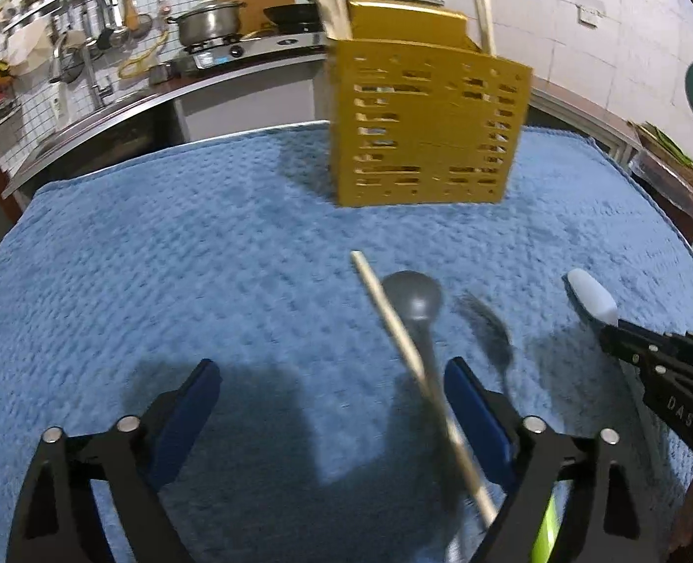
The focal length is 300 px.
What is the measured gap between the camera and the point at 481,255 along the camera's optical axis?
197 mm

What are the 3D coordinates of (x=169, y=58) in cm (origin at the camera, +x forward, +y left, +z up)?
(89.2, 76.1, 98.4)

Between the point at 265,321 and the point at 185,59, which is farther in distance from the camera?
the point at 185,59

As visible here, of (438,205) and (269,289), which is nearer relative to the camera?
(269,289)

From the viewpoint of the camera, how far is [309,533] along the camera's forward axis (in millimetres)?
92

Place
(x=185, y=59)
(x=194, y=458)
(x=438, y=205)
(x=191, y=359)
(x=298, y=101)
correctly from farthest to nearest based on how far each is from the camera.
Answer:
(x=298, y=101), (x=185, y=59), (x=438, y=205), (x=191, y=359), (x=194, y=458)

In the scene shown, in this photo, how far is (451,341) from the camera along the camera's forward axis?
0.153 metres

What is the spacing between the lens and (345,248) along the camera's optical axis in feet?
0.651

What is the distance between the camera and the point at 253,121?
0.947m

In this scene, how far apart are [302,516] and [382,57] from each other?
0.240 m

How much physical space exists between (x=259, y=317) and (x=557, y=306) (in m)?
0.190

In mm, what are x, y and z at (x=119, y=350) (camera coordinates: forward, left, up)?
(142, 136, -42)

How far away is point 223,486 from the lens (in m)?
0.103

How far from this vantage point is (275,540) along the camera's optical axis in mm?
89

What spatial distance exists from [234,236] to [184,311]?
6.8cm

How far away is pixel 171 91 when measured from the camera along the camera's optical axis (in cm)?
63.7

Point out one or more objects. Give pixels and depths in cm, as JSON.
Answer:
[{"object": "wooden chopstick", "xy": [409, 356], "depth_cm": 14.6}, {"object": "green-handled fork", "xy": [490, 334], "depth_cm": 15.6}, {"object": "yellow slotted utensil caddy", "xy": [429, 130], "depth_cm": 18.7}]

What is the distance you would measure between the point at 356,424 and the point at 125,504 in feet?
0.339
